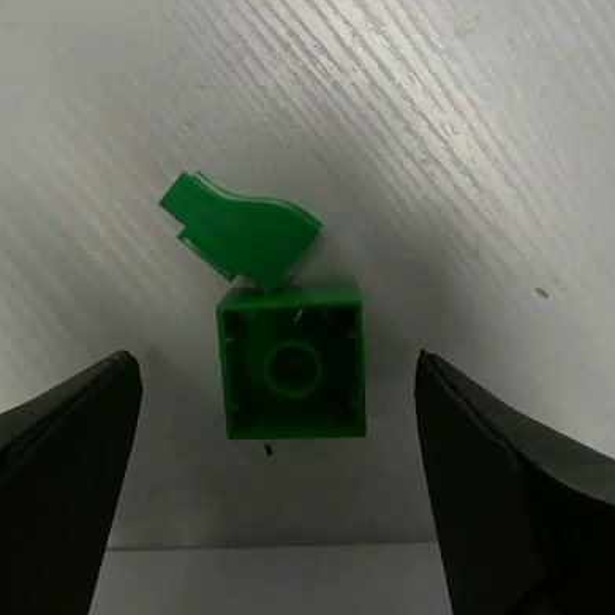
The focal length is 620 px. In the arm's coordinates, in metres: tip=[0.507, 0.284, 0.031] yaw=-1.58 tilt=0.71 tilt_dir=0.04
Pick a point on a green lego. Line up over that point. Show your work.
Green lego: pixel (293, 358)
Going straight down, the gripper lands at: (276, 365)
Error right in the image ≈ 0.005 m
Error up in the image ≈ 0.004 m
Image right, in the arm's axes = (cos(yaw), sin(yaw)) = (cos(-1.58), sin(-1.58)) = (-0.009, -1.000)
Image up, in the arm's axes = (-sin(yaw), cos(yaw)) = (1.000, -0.009)
Move = error right × image right + error up × image up = 0.005 × (-0.009, -1.000) + 0.004 × (1.000, -0.009) = (0.004, -0.005) m
Goal = tip + move = (0.507, 0.284) + (0.004, -0.005) = (0.511, 0.279) m
Distance to move = √(0.004² + (-0.005)²) = 0.006 m
Lined up to begin with (within 0.02 m)? 0.006 < 0.02, so yes
